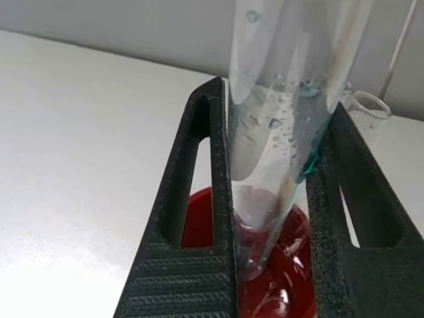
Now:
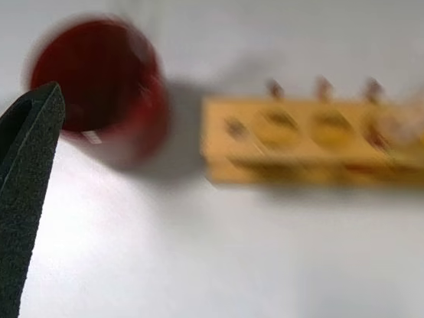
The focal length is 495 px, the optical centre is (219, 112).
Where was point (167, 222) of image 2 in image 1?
out of view
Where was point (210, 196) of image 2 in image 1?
out of view
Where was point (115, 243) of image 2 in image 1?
out of view
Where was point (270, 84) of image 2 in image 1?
hidden
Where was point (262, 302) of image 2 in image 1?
out of view
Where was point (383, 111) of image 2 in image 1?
out of view
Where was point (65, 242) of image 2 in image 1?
out of view
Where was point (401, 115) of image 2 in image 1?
out of view
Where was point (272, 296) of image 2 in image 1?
out of view
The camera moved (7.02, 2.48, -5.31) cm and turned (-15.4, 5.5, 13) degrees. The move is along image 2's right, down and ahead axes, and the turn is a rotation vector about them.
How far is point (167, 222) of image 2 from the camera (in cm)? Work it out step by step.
In image 1: out of view, so can't triangulate
Depth by eye ≈ 35.6 cm
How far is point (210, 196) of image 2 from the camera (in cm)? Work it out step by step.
In image 1: out of view, so can't triangulate
Depth by eye ≈ 36.2 cm
